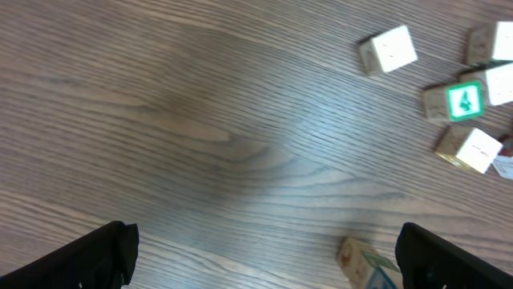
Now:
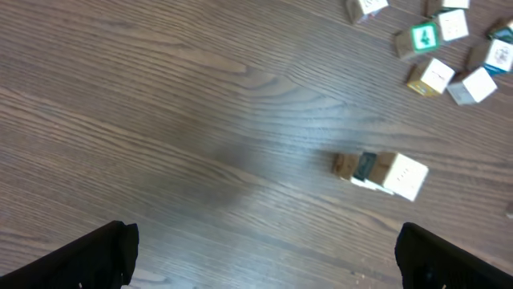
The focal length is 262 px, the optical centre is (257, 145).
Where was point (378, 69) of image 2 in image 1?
[399, 133]
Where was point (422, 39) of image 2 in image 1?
[462, 104]
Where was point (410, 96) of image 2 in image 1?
[439, 166]
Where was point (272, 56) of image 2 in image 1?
[261, 119]
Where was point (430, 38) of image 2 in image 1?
[473, 103]
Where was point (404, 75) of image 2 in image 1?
[432, 140]
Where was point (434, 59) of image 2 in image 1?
[475, 129]
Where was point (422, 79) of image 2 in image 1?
[458, 156]
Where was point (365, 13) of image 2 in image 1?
[386, 70]
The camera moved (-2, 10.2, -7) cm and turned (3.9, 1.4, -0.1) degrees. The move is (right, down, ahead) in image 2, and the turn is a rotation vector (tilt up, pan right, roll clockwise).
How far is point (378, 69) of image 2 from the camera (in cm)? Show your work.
In image 1: (399, 133)
Lens distortion: small
Corrected for the turn = (399, 133) rotated by (-3.9, -1.4, 0.1) degrees = (391, 151)
Disparity in y = 151 - 69 = 82 px
Pixels from centre = 151 - 145 = 6 px
Depth = (focal length · move down - pixels from centre · move ahead) / disparity = (262 · 10.2 - 6 · (-7)) / 82 = (2672.4 - (-42)) / 82 = 2714.4 / 82 = 33.1 cm
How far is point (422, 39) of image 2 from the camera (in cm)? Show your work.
In image 1: (462, 104)
Lens distortion: small
Corrected for the turn = (462, 104) rotated by (-3.9, -1.4, 0.1) degrees = (450, 123)
Disparity in y = 123 - 39 = 84 px
Pixels from centre = 123 - 145 = -22 px
Depth = (focal length · move down - pixels from centre · move ahead) / disparity = (262 · 10.2 - (-22) · (-7)) / 84 = (2672.4 - 154) / 84 = 2518.4 / 84 = 30.0 cm
